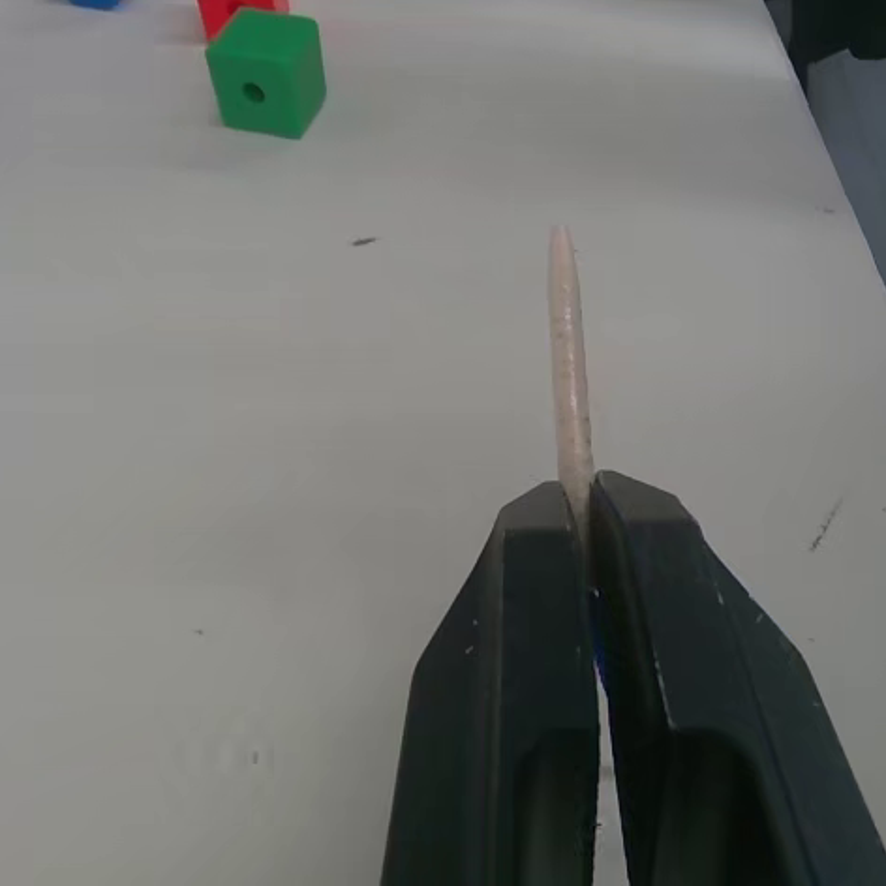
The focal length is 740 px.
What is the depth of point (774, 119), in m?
0.29
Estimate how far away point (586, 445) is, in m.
0.10
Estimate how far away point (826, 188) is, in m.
0.26
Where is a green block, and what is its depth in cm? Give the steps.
Position in the image: (265, 68)
Edges: (207, 64), (324, 81)
Apparent size = sqrt((324 - 207)**2 + (81 - 64)**2) = 118 px
True size ~ 4.0 cm
Depth = focal length * true size / apparent size = 740 * 4.0 / 118 = 25.1 cm
